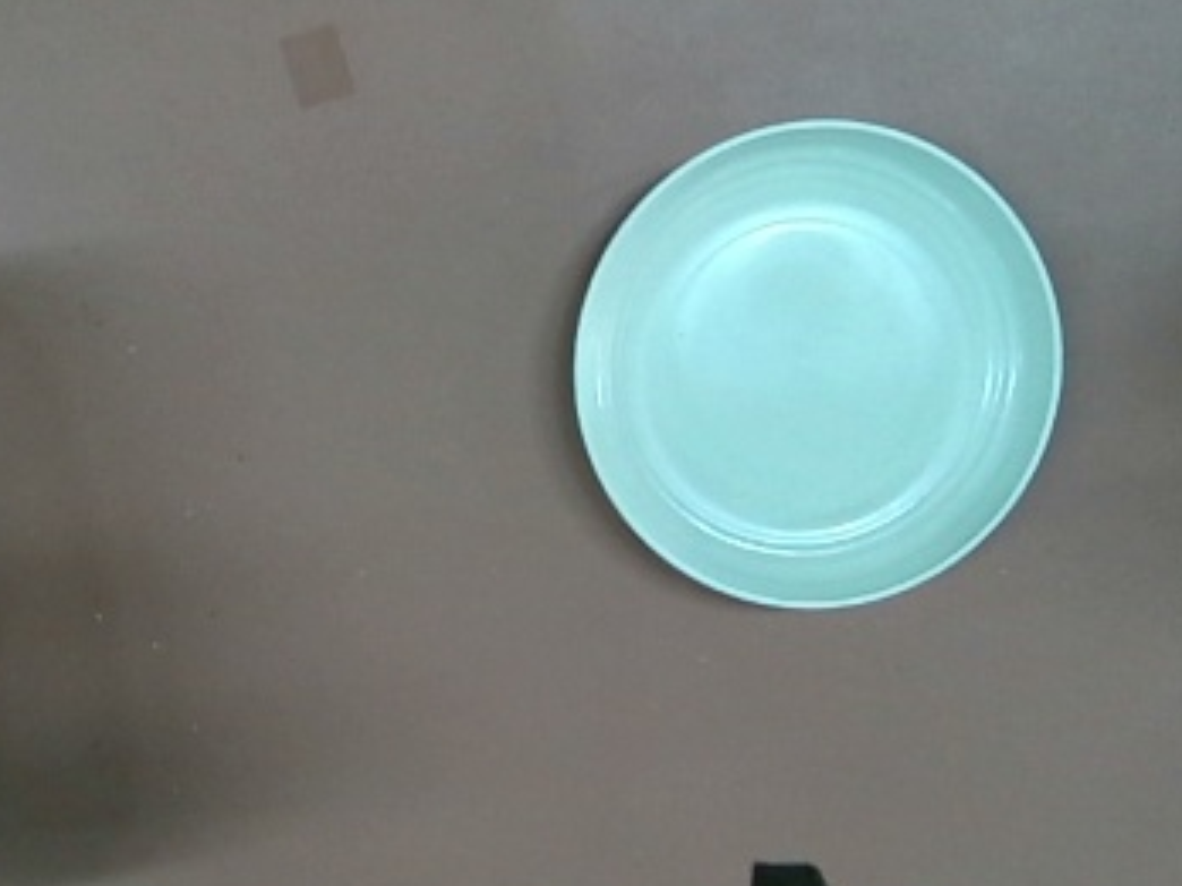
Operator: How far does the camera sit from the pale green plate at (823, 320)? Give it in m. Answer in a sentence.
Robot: The z-distance from the camera to the pale green plate at (823, 320) is 0.546 m.
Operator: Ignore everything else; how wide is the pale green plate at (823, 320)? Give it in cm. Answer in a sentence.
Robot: The breadth of the pale green plate at (823, 320) is about 19.9 cm.
